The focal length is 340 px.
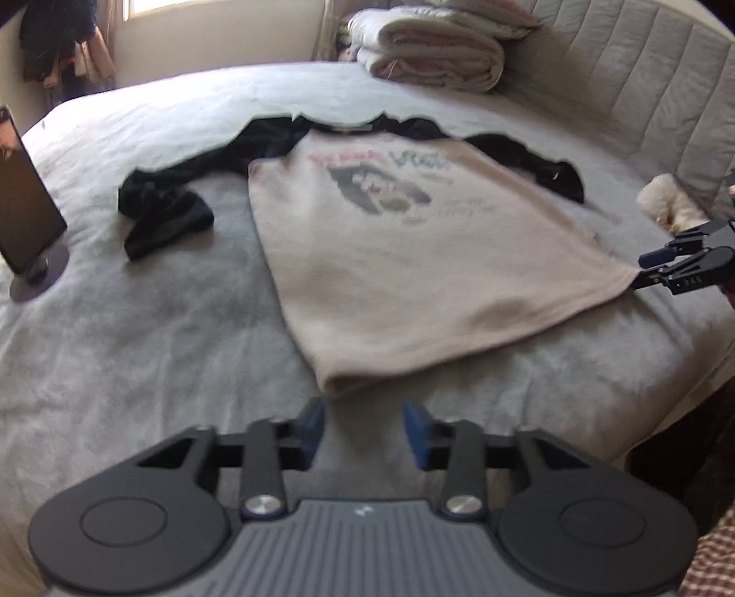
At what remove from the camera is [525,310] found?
0.249 metres

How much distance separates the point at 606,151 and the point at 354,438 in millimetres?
1039

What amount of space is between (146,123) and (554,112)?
46.82 inches

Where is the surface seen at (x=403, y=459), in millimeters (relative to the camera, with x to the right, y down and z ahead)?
(21, 70, 167)

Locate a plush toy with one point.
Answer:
(670, 202)

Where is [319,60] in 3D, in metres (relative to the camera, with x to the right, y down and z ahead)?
(-0.310, -1.840, 1.872)

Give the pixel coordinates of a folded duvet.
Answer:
(432, 50)

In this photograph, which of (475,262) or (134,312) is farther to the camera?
(475,262)

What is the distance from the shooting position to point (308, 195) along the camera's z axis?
13.11 inches

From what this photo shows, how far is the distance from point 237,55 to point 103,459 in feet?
8.631

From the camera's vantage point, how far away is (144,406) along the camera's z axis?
0.165 metres

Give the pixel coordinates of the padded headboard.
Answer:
[643, 92]

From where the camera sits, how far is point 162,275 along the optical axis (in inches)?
9.26

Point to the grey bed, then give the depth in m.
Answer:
(137,345), 0.192 m

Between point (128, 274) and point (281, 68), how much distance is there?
1.260m

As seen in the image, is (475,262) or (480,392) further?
(475,262)

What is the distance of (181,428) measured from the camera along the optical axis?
160mm

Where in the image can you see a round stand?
[41, 281]

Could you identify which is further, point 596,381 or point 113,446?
point 596,381

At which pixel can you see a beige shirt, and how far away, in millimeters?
(413, 256), 281 millimeters

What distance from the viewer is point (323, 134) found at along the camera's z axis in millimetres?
469

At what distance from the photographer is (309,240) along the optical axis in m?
0.279

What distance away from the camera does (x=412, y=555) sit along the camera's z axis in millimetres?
48
